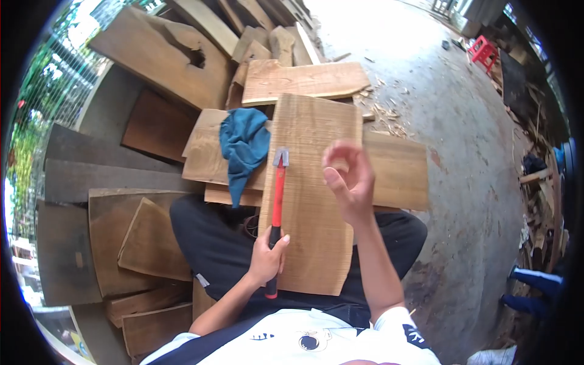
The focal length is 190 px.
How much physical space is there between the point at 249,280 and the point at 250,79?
765mm

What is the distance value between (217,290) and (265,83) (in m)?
0.78

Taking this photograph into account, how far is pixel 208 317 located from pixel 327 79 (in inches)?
35.33

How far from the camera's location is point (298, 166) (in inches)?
18.21

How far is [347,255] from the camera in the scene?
41.8 cm

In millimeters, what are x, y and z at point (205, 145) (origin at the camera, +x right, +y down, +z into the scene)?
(-254, -122, 512)

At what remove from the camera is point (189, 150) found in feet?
1.70

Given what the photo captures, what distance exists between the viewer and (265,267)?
1.103 feet

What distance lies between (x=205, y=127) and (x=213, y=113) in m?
0.05

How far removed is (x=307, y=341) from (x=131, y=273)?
2.167 ft

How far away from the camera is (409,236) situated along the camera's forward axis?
1.537 ft

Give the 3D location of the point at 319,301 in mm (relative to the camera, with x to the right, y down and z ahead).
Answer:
(72, 287, 399)

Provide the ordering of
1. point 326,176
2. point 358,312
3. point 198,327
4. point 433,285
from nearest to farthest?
point 326,176, point 198,327, point 358,312, point 433,285

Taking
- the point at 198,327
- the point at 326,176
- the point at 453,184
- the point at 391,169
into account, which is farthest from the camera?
the point at 453,184

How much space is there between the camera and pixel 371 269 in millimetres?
303

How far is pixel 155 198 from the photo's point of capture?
1.781ft

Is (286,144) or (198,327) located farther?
(286,144)

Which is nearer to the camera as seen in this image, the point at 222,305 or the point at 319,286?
the point at 222,305

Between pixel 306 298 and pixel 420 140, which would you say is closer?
pixel 306 298

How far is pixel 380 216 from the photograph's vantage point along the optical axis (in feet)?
1.93

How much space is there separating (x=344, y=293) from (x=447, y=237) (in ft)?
3.08

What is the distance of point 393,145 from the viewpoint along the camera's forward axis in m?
0.47

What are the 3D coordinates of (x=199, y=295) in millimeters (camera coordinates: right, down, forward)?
(-428, 513, 698)
